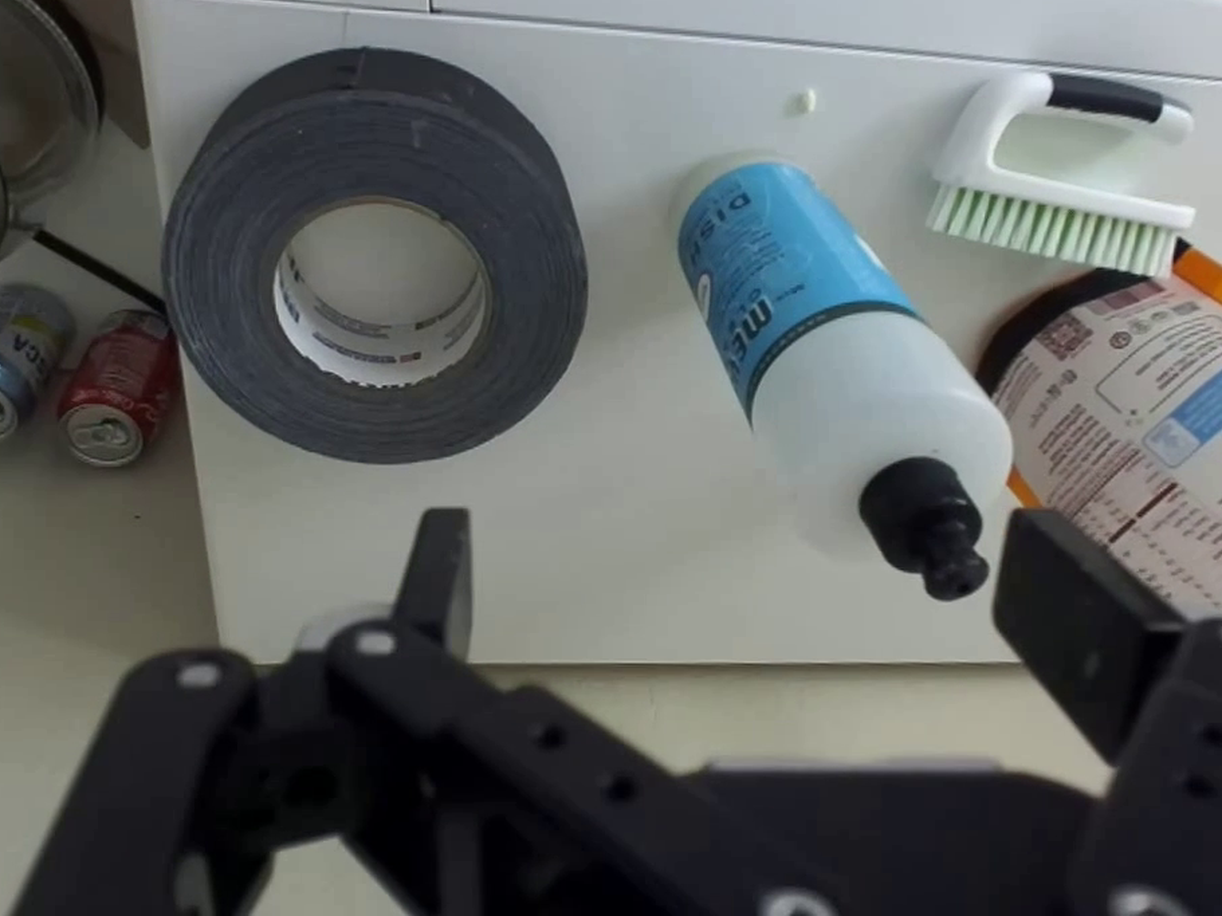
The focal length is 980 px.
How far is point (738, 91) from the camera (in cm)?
37.2
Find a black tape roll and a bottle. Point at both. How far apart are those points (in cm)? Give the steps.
Black tape roll: pixel (368, 126), depth: about 32.0 cm
Bottle: pixel (880, 431), depth: about 25.3 cm
Offset across the image: about 17.5 cm
Depth offset = 32.0 - 25.3 = 6.7 cm
Straight-line distance = sqrt(offset across the image^2 + depth offset^2) = sqrt(17.5^2 + 6.7^2) = 18.7 cm
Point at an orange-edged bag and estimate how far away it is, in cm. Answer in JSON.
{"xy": [1202, 415], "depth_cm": 37.3}
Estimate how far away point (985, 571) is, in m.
0.236
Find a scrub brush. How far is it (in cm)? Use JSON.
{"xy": [1029, 213], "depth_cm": 37.9}
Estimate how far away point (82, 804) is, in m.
0.089
